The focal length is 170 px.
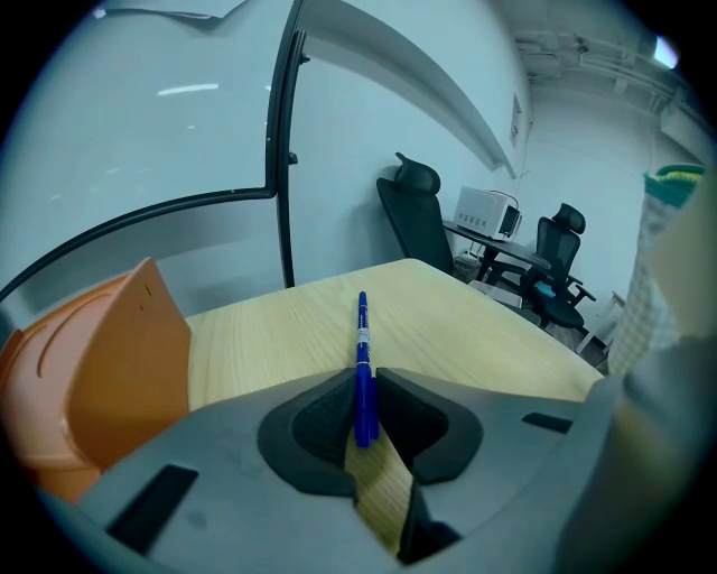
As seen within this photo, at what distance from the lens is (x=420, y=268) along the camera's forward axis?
284mm

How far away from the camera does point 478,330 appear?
166mm

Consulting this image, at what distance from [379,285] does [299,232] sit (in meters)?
0.515

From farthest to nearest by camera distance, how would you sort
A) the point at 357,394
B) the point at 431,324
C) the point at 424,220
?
the point at 424,220 → the point at 431,324 → the point at 357,394

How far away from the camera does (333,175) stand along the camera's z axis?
1.881ft

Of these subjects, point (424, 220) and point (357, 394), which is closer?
point (357, 394)

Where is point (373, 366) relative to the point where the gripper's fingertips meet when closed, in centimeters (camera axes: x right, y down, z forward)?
(0.3, 1.1, 2.0)

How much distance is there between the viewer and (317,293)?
0.199 m

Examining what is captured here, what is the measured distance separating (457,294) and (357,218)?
0.623m

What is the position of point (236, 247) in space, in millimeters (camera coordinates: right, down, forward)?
(-418, -135, 492)

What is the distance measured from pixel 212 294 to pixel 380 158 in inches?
34.36

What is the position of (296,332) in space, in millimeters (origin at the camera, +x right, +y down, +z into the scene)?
(-58, 41, 145)

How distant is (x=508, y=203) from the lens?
65.2cm

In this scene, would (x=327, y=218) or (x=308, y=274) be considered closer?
(x=327, y=218)

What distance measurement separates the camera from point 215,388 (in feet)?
0.290

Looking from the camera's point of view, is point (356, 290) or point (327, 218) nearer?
point (356, 290)

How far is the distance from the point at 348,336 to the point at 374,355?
2.9cm

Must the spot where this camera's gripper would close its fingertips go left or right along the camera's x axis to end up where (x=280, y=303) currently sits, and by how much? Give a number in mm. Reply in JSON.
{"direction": "left", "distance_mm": 96}

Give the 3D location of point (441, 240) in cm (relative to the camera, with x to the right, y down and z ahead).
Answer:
(43.0, -24.7, 82.9)

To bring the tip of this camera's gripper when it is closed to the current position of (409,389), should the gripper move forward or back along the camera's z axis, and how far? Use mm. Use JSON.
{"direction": "back", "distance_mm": 33}

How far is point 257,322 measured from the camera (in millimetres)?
149

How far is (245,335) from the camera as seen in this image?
13.3cm

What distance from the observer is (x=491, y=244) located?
0.686 m

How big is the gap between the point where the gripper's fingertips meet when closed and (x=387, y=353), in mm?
30

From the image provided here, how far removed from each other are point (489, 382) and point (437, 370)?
4.9 cm

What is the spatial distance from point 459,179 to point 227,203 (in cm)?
139.2

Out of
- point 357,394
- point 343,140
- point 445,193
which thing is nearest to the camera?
point 357,394
